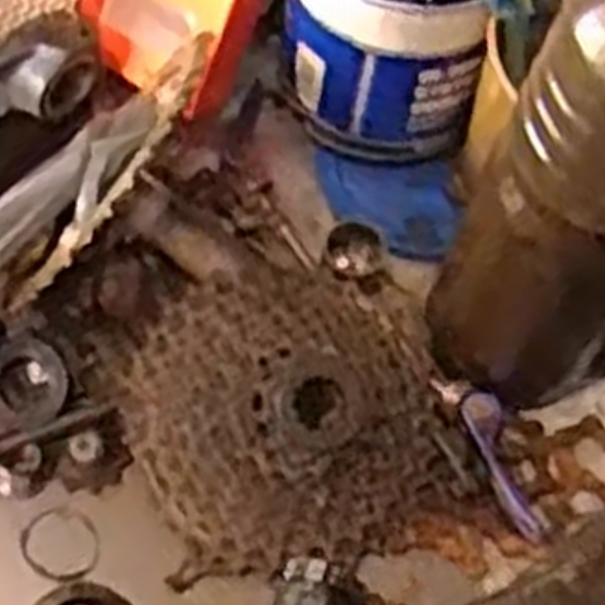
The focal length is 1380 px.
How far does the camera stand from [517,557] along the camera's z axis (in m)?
0.591

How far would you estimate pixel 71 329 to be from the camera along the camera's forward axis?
0.618 m

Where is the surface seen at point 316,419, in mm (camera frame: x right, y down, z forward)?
(5, 47, 557)

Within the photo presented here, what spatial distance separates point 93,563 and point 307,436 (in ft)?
0.352

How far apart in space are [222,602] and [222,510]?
0.135ft

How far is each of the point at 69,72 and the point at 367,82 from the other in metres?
0.137

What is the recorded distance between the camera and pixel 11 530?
57.7 cm

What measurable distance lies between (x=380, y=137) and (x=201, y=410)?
169mm

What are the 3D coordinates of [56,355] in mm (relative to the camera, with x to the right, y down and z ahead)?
(-107, 22, 593)

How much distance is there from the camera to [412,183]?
66.5cm

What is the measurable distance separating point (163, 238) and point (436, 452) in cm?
14.8

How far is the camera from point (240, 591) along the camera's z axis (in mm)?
574

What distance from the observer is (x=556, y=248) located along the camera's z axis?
519mm

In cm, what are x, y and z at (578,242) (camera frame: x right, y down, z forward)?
(9.7, -2.0, 51.2)

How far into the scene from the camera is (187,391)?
568 mm

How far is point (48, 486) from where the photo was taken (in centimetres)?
58.4

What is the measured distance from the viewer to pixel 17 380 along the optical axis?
0.593 metres
